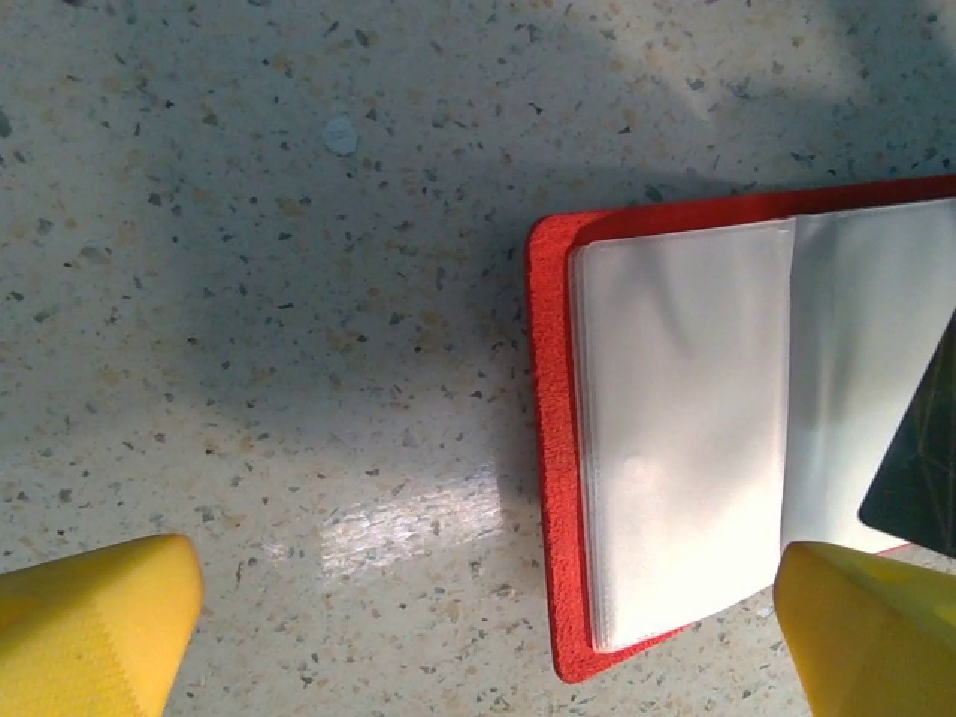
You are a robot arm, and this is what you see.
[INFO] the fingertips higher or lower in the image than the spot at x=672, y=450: lower
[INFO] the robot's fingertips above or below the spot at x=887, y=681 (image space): above
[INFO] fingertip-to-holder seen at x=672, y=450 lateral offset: right: 0.043 meters
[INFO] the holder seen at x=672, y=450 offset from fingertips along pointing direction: 0.043 meters
